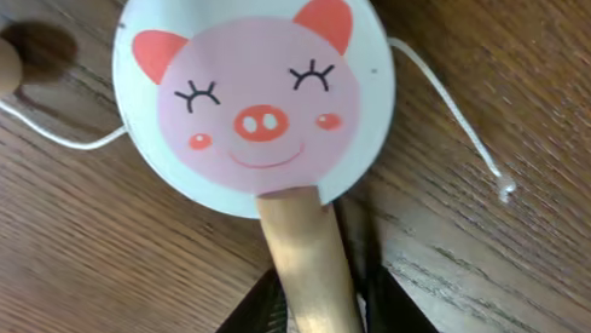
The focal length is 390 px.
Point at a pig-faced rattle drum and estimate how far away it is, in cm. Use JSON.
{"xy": [254, 81], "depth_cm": 6.7}
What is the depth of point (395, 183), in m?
0.09
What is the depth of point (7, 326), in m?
0.10
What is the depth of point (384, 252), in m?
0.09
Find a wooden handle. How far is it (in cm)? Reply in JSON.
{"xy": [300, 228], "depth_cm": 7.8}
